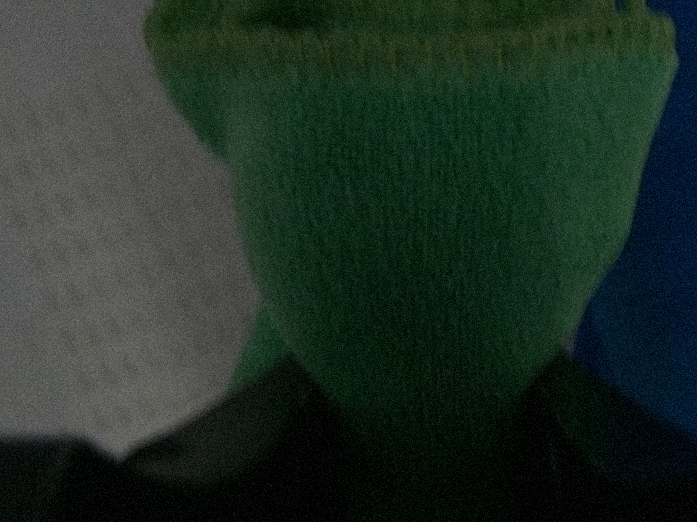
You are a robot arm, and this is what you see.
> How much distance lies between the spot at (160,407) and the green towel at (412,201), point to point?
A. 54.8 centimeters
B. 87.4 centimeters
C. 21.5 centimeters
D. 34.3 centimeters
C. 21.5 centimeters
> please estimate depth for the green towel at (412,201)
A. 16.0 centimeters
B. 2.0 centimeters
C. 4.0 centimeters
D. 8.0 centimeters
D. 8.0 centimeters
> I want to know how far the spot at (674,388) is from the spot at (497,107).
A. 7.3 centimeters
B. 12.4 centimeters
B. 12.4 centimeters
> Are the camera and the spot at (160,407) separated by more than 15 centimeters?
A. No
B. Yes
B. Yes
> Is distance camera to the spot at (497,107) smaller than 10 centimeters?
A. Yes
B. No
A. Yes
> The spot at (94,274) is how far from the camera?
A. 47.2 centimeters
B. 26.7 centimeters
B. 26.7 centimeters
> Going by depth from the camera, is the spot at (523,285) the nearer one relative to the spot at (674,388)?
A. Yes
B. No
A. Yes
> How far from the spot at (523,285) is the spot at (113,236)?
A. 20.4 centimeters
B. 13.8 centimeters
A. 20.4 centimeters
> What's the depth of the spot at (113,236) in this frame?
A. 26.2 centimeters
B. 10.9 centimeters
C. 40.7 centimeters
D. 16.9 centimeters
A. 26.2 centimeters
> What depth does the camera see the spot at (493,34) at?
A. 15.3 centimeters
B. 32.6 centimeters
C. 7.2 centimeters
C. 7.2 centimeters
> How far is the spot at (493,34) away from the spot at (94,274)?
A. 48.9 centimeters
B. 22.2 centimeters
B. 22.2 centimeters
